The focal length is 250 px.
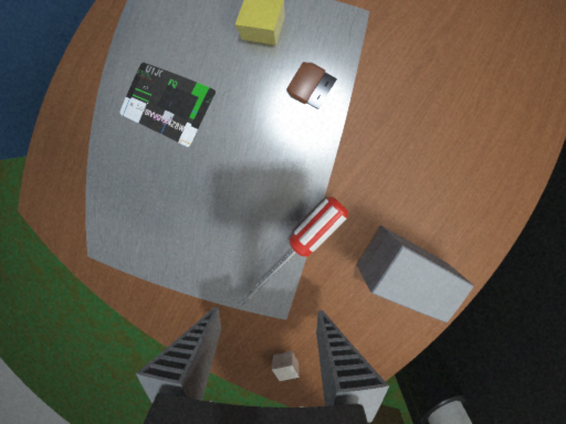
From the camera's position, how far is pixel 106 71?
0.182 metres

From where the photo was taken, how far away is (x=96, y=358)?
3.740 feet

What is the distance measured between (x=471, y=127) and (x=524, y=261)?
462 millimetres

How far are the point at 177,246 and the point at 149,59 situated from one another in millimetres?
181

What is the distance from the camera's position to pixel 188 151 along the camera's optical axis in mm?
202

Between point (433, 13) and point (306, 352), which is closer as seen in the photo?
point (433, 13)

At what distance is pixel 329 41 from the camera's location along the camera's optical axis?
0.175m

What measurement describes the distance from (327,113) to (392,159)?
2.69 inches

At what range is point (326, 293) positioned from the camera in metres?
0.234

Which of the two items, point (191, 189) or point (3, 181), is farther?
point (3, 181)

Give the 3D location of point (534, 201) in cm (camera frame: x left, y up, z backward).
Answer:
(-31.1, 1.3, -20.1)

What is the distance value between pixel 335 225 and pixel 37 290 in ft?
6.323

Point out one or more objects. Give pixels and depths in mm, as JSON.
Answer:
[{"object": "block", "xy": [411, 276], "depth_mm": 171}, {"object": "card", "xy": [167, 103], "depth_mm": 191}, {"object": "screwdriver", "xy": [308, 236], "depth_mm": 194}, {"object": "cube", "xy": [285, 366], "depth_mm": 234}, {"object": "plug", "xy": [311, 84], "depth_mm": 179}]

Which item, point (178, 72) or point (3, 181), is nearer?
point (178, 72)

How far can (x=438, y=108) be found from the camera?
0.185m

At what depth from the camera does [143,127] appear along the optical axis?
0.197m

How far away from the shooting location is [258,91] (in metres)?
0.188

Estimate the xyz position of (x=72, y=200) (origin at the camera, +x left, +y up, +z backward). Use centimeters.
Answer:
(24.0, 1.3, -21.8)
